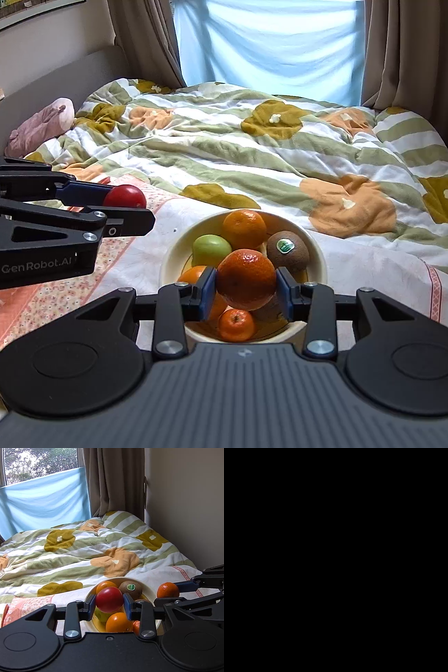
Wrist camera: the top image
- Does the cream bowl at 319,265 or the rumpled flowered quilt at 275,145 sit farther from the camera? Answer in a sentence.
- Given the cream bowl at 319,265 and the rumpled flowered quilt at 275,145, the farther one from the lens is the rumpled flowered quilt.
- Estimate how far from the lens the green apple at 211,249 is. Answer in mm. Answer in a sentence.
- In this image, the depth of the green apple at 211,249 is roughly 299 millimetres.
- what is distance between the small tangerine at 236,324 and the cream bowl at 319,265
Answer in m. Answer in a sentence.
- The vector from the small tangerine at 236,324 to the cream bowl at 319,265 has a length of 0.122 metres.
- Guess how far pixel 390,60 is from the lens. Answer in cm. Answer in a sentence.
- Pixel 390,60 appears at a camera distance of 73.0 centimetres.
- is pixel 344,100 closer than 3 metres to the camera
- Yes
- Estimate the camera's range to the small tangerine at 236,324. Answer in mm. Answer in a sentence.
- The distance from the camera to the small tangerine at 236,324 is 250 millimetres.
